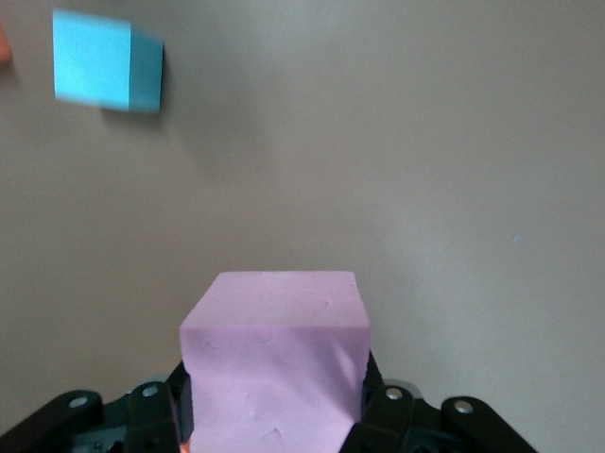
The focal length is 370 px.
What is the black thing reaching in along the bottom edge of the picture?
It is a gripper with black jaws.
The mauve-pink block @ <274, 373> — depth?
Estimated at 124 millimetres.
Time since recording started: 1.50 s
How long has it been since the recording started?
1.50 s
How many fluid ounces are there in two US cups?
16 fluid ounces
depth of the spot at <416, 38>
Approximately 318 millimetres.
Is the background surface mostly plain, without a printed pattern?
Yes, it's plain
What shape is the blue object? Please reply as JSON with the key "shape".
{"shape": "cube"}
